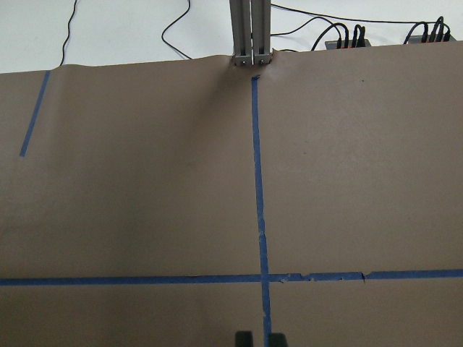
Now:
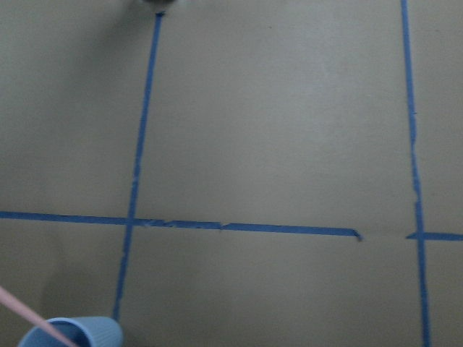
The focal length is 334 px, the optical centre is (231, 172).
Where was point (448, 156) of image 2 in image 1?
out of view
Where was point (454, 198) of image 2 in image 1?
out of view
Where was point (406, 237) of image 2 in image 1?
out of view
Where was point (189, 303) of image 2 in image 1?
out of view
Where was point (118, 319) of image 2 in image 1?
out of view
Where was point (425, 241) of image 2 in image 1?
out of view
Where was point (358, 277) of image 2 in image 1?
out of view
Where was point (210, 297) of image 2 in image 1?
out of view
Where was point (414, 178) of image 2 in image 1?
out of view
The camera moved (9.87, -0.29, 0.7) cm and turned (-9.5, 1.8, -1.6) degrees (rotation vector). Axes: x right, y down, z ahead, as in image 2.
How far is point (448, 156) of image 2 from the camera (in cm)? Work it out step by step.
In image 1: out of view, so can't triangulate
Estimated depth ≈ 45.7 cm
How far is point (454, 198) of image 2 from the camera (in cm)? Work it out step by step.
In image 1: out of view, so can't triangulate
Estimated depth ≈ 44.2 cm
